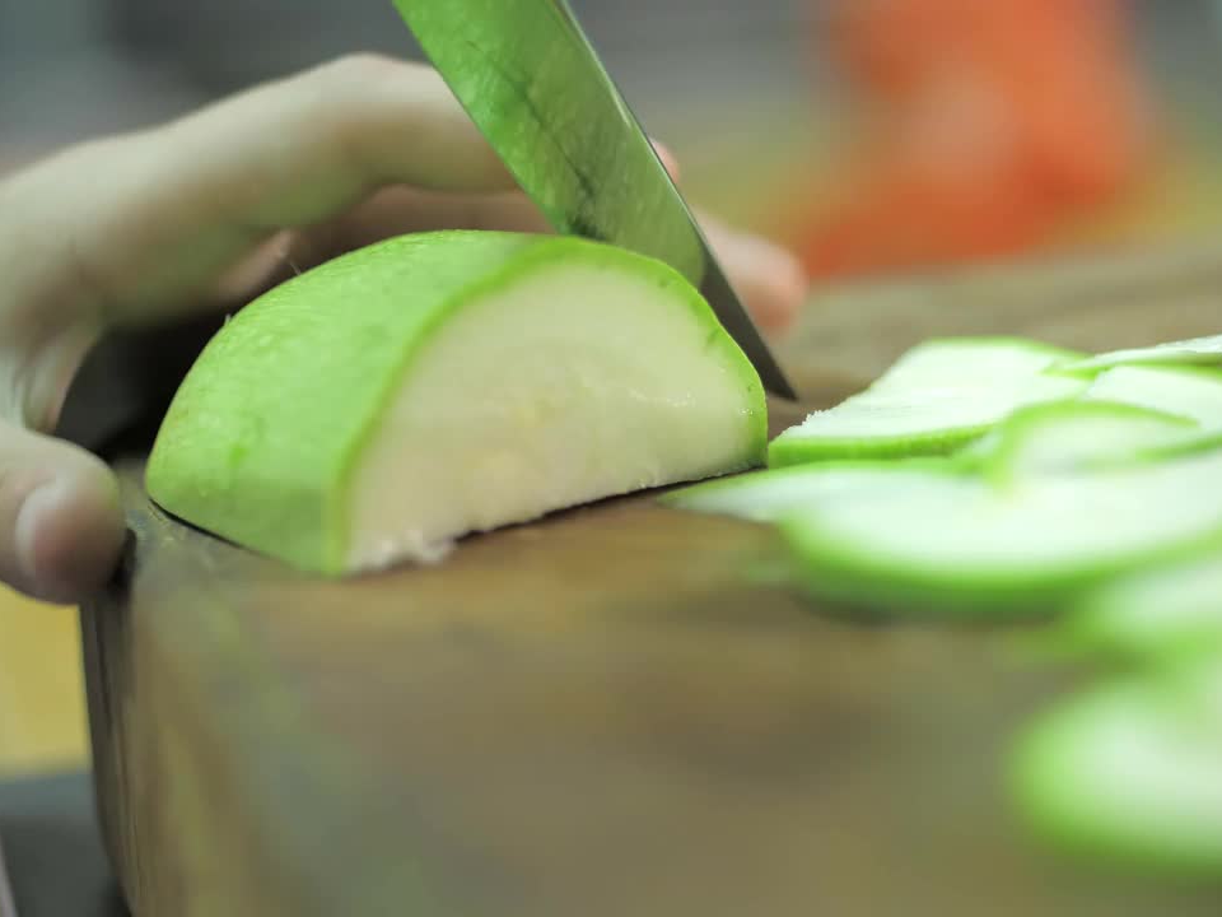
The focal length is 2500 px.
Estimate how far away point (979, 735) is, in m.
0.295
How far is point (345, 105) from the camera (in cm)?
47.6
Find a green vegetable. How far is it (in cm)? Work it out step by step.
Pixel: (449, 399)
Opposite edges: (157, 447), (738, 349)
Span in the image = √((738 - 157)² + (447 - 349)²) = 589 px
Physical span ≈ 8.8 cm
Depth = focal length × physical span / span in the image = 2500 × 8.8 / 589 = 37.4 cm
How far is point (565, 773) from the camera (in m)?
0.291
